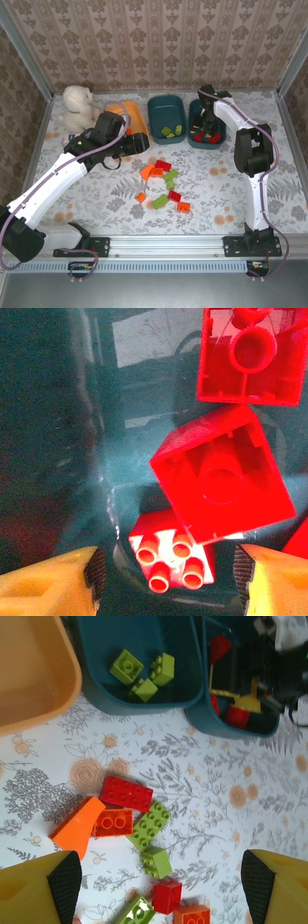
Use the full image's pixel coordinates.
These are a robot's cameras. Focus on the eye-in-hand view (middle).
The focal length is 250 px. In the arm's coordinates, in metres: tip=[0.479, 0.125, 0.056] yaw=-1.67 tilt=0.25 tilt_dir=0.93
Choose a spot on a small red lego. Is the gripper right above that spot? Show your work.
Small red lego: pixel (171, 561)
Going straight down, the gripper lands at: (176, 536)
Gap right in the picture ≈ -0.003 m
Gap up in the picture ≈ -0.014 m
Picture right, in the arm's axes = (cos(yaw), sin(yaw)) = (cos(-1.67), sin(-1.67)) = (-0.099, -0.995)
Picture up, in the arm's axes = (-sin(yaw), cos(yaw)) = (0.995, -0.099)
Move = gap right * picture right + gap up * picture up = -0.003 * (-0.099, -0.995) + (-0.014) * (0.995, -0.099) = (-0.014, 0.004) m
Target = tip + move = (0.479, 0.125) + (-0.014, 0.004) = (0.465, 0.129) m
Length of the move = sqrt((-0.014)^2 + 0.004^2) = 0.015 m
Lined up (within 0.02 m)? 0.015 < 0.02, so yes
